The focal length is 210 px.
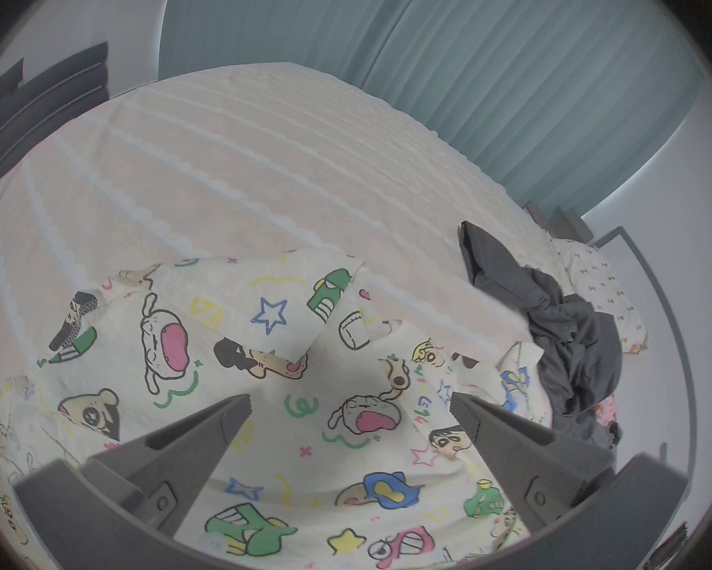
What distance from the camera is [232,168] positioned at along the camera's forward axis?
201 mm

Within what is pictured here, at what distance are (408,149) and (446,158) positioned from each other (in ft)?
0.725

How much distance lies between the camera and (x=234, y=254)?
0.497ft

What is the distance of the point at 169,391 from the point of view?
0.088 m

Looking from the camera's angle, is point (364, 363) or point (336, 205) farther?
point (336, 205)

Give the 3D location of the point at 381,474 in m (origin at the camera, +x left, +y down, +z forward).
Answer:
(-0.018, 0.128, 0.111)

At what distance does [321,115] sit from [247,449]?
1.793 ft

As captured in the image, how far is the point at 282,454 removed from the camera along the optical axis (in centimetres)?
9.8

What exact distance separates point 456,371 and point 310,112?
1.711 feet

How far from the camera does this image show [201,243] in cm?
14.5

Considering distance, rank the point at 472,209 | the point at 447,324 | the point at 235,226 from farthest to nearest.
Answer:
1. the point at 472,209
2. the point at 447,324
3. the point at 235,226

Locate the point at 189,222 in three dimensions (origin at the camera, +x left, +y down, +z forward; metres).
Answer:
(0.144, -0.055, 0.148)

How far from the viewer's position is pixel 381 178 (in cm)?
32.0

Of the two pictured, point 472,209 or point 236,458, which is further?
point 472,209

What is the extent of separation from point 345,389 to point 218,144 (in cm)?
31.7

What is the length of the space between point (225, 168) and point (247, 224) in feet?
0.312

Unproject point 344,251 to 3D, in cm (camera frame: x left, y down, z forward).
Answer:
(1.1, -3.3, 20.6)

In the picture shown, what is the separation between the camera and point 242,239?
0.163 m

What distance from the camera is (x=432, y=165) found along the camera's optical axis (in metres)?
0.484

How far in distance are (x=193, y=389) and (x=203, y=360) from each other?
0.061 ft

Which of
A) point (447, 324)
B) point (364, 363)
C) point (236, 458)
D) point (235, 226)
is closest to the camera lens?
point (236, 458)

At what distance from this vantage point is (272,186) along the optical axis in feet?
0.691

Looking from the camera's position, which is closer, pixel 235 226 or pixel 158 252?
pixel 158 252
